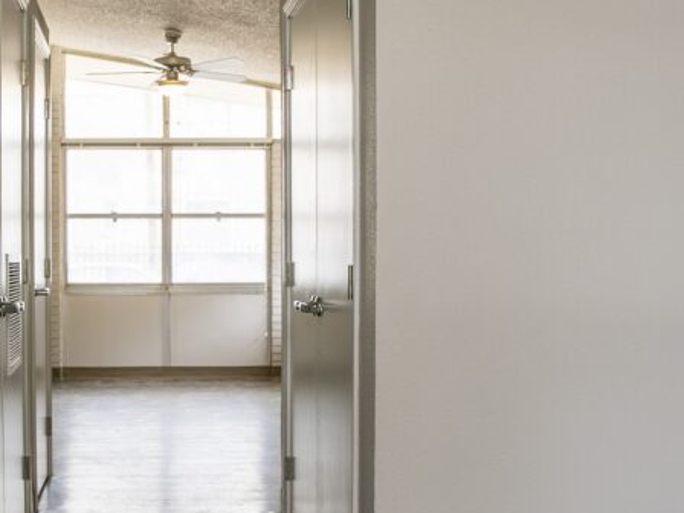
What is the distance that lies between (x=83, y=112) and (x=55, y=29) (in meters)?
1.30

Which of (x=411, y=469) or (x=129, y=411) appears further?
(x=129, y=411)

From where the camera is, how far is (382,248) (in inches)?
104

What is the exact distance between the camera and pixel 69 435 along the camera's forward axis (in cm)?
625

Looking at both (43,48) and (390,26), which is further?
(43,48)

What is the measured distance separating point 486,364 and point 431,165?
53cm

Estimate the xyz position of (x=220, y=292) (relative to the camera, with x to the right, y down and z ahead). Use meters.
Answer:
(-1.17, 0.35, 9.83)

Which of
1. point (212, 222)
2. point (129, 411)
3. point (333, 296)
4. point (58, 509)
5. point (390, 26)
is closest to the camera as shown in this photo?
point (390, 26)

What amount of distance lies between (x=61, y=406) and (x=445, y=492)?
17.7ft

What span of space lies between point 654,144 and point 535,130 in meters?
0.33

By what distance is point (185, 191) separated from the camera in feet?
32.5

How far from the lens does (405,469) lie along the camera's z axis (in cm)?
267

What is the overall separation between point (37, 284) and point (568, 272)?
2.58 meters

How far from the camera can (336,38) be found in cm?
311

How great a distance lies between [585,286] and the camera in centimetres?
277

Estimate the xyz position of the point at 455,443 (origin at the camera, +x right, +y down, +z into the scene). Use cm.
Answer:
(29, 48, 269)

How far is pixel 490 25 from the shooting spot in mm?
2717

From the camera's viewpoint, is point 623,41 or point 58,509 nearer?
point 623,41

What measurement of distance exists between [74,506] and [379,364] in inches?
93.9

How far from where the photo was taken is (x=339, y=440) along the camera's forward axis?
311cm

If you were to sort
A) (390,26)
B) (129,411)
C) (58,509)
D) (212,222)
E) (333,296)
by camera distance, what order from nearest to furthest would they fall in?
(390,26) → (333,296) → (58,509) → (129,411) → (212,222)

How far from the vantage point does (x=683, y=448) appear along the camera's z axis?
2.83 m

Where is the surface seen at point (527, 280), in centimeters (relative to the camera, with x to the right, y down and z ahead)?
(47, 6, 273)
